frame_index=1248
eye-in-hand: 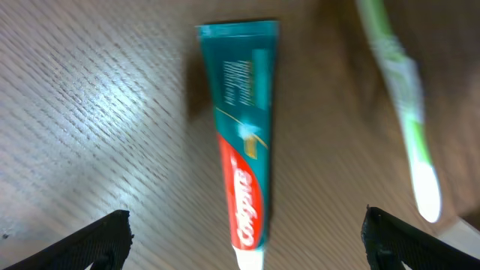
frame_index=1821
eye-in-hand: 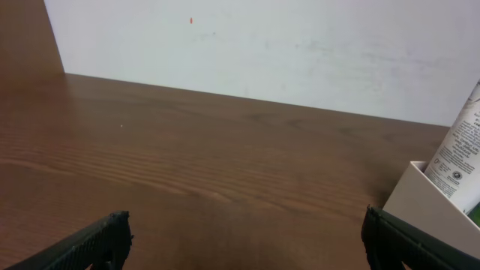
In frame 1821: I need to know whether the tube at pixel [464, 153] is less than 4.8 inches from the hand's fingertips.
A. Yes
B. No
B. No
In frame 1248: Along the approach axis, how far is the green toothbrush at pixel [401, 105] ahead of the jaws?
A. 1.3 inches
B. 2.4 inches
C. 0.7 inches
B. 2.4 inches
